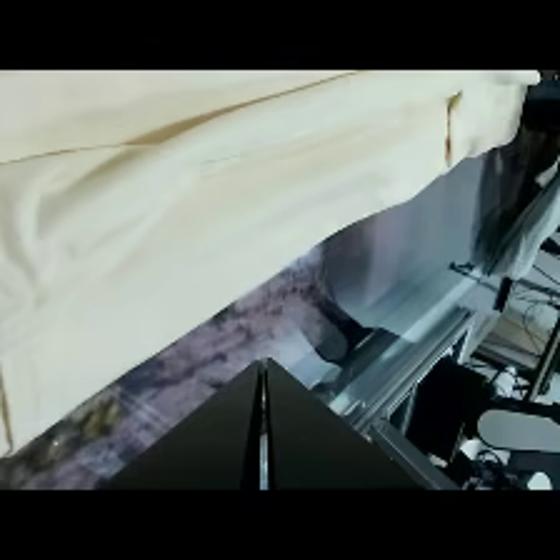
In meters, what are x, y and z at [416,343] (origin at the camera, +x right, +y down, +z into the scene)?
(0.209, 0.073, 0.811)

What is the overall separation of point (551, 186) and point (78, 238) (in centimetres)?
83.3

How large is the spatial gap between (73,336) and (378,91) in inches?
10.64

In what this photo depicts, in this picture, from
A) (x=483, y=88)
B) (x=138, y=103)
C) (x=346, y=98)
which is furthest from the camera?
(x=483, y=88)

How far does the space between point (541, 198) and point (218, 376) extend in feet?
2.247

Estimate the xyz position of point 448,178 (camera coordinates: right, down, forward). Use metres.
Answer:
(0.213, -0.126, 0.682)

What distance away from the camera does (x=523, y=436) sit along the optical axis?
82.6cm

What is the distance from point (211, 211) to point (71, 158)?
0.322 ft

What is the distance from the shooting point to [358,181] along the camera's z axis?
0.451 m

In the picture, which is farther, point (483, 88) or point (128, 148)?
point (483, 88)

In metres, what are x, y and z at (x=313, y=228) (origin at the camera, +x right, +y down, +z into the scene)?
(0.038, -0.044, 0.428)

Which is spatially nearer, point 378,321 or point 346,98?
point 346,98

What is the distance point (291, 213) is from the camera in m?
0.396

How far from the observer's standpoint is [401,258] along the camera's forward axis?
2.217 ft

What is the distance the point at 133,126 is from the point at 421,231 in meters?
0.481

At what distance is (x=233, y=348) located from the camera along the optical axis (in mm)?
452

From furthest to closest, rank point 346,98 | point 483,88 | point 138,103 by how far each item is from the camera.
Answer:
point 483,88 → point 346,98 → point 138,103

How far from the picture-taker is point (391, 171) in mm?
490

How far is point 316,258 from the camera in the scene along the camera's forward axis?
50.1 centimetres

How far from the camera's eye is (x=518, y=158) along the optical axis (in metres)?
0.867

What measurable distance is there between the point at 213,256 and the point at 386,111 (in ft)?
0.623

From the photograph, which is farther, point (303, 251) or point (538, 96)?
point (538, 96)

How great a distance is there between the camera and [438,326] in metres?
0.887
